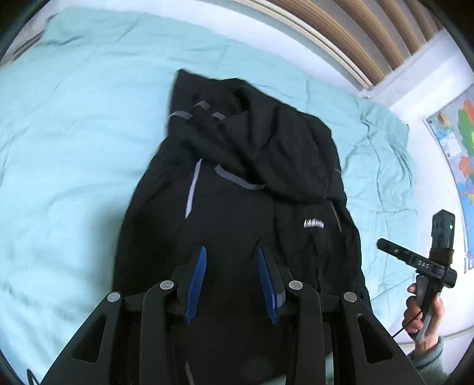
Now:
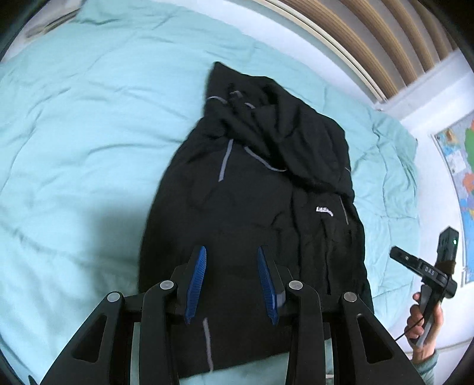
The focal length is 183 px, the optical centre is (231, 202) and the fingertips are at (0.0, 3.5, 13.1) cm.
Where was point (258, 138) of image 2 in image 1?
[230, 153]
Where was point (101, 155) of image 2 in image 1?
[64, 202]
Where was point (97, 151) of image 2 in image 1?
[59, 198]
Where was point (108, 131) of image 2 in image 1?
[70, 171]
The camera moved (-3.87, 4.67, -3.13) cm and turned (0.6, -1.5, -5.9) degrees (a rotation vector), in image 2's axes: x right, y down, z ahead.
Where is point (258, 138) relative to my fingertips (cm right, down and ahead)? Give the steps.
In image 1: (230, 153)
Lens distortion: too large to triangulate
Estimated depth ≈ 33.6 cm
Right of the camera ≈ 5.3 cm
Down from the camera ≈ -12.5 cm
Offset = (right, down, depth) − fingertips = (5.3, -12.5, 33.6) − (0.0, 3.5, 13.1) = (5.3, -16.0, 20.5) cm
Between the fingers? no
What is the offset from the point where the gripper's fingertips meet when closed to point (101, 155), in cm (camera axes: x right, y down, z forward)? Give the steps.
In image 1: (64, 202)
Lens distortion: too large to triangulate
Estimated depth ≈ 21.0 cm
Right of the camera ≈ -18.8 cm
Down from the camera ≈ -6.9 cm
Offset = (right, down, depth) − fingertips = (-18.8, -6.9, 21.0) − (0.0, 3.5, 13.1) = (-18.8, -10.4, 7.9) cm
Between the fingers? no
